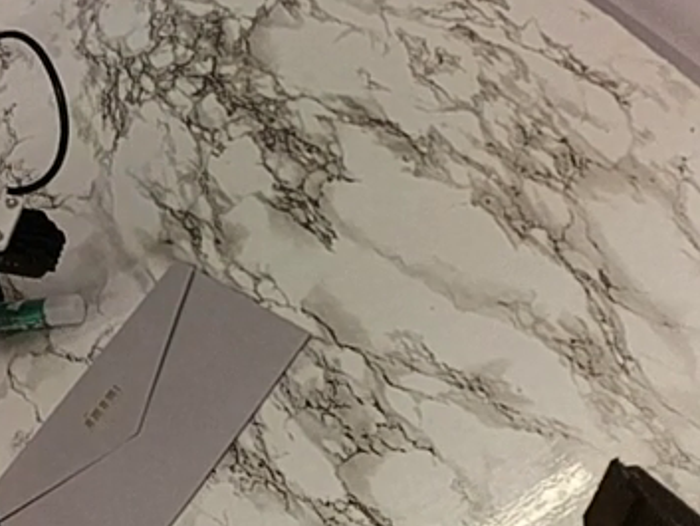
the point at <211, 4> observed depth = 60 cm
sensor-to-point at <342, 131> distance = 50 cm
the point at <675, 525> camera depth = 8 cm
